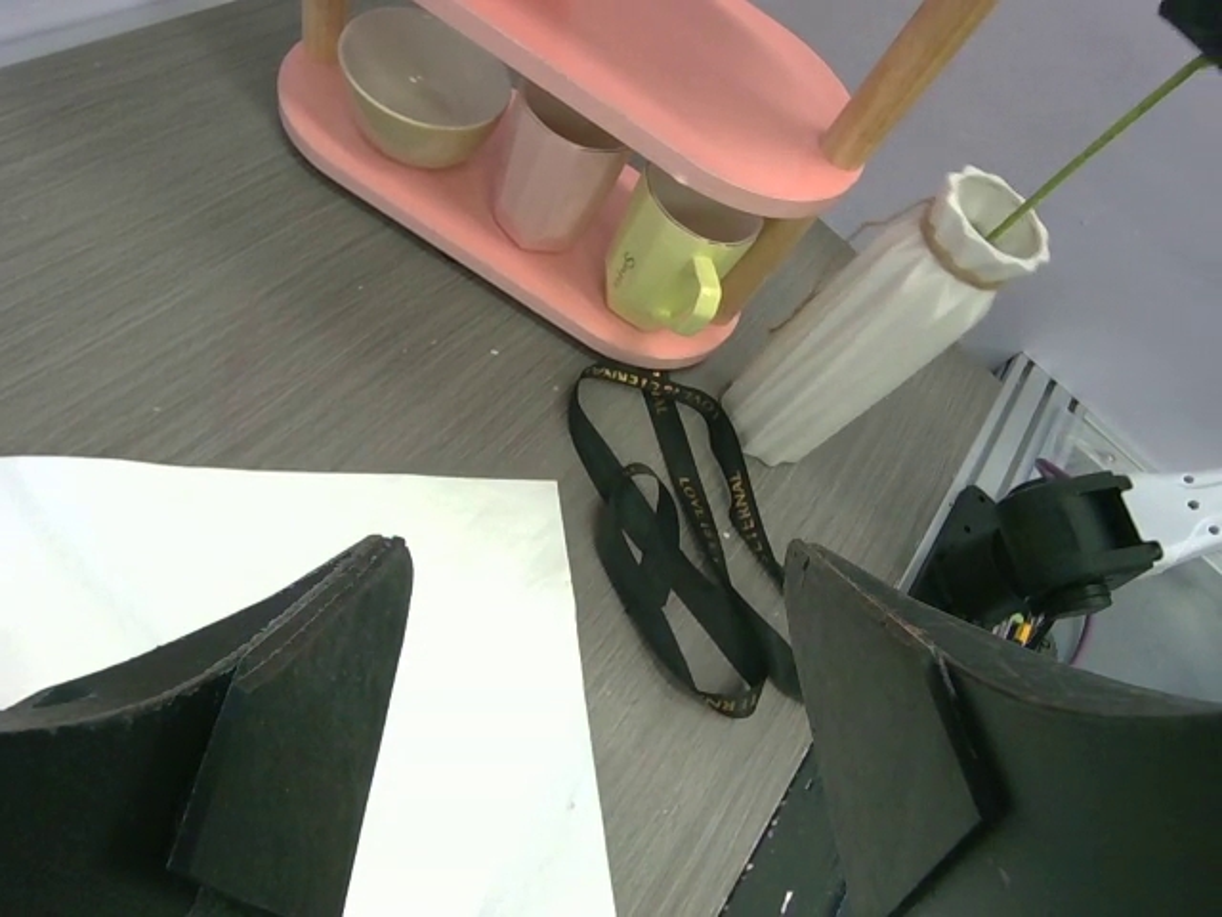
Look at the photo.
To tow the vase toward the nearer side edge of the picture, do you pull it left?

No

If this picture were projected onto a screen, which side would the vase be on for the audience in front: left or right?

Right

